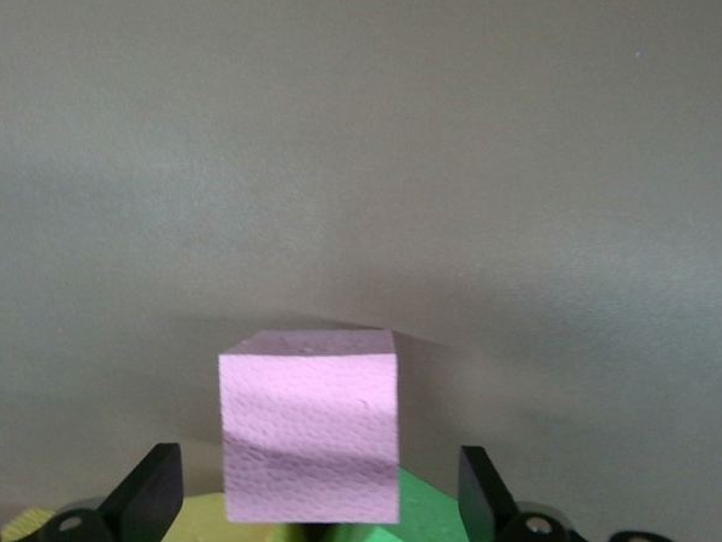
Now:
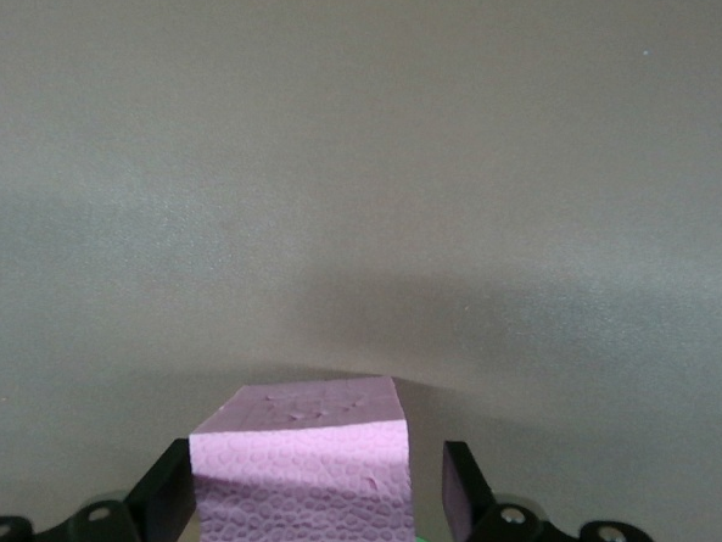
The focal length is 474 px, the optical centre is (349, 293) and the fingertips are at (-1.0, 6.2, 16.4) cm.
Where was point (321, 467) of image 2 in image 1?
[325, 389]
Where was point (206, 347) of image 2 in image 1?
[233, 295]
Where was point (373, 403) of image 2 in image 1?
[371, 345]
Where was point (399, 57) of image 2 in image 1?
[416, 49]
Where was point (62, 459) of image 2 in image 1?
[108, 384]
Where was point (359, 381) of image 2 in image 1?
[363, 331]
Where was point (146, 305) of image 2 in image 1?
[184, 256]
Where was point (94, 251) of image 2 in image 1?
[141, 207]
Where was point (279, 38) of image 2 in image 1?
[310, 27]
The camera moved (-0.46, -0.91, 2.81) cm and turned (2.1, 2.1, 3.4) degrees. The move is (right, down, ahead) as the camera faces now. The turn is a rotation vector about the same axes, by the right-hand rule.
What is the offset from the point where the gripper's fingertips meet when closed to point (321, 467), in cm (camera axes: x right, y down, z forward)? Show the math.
In image 1: (325, 389)
Lens distortion: small
Corrected for the turn = (325, 389) rotated by (-2.1, -2.1, -3.4) degrees = (314, 409)
Parallax in y = 409 - 467 = -58 px
Pixels from centre = 409 - 293 = 116 px
Depth = (focal length * move down - pixels from centre * move ahead) / parallax = (474 * (-0.91) - 116 * 2.81) / (-58) = (-431.34 - 325.96) / (-58) = -757.3 / (-58) = 13.1 cm
Right of the camera = (x - centre x) * depth / focal length = (321 - 349) * 13.1 / 474 = -0.8 cm
Down from the camera = (y - centre y) * depth / focal length = (467 - 293) * 13.1 / 474 = 4.8 cm
From the fingertips = (right, down, depth) - fingertips = (-0.8, 4.8, 13.1) - (-1.0, 6.2, 16.4) = (0.2, -1.4, -3.3) cm
Between the fingers? maybe
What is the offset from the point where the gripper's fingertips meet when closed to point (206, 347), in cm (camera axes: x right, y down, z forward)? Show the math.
In image 1: (233, 295)
Lens distortion: small
Corrected for the turn = (233, 295) rotated by (-2.1, -2.1, -3.4) degrees = (215, 320)
Parallax in y = 320 - 347 = -27 px
Pixels from centre = 320 - 293 = 27 px
Depth = (focal length * move down - pixels from centre * move ahead) / parallax = (474 * (-0.91) - 27 * 2.81) / (-27) = (-431.34 - 75.87) / (-27) = -507.21 / (-27) = 18.8 cm
Right of the camera = (x - centre x) * depth / focal length = (206 - 349) * 18.8 / 474 = -5.7 cm
Down from the camera = (y - centre y) * depth / focal length = (347 - 293) * 18.8 / 474 = 2.1 cm
From the fingertips = (right, down, depth) - fingertips = (-5.7, 2.1, 18.8) - (-1.0, 6.2, 16.4) = (-4.7, -4.1, 2.4) cm
Between the fingers? no
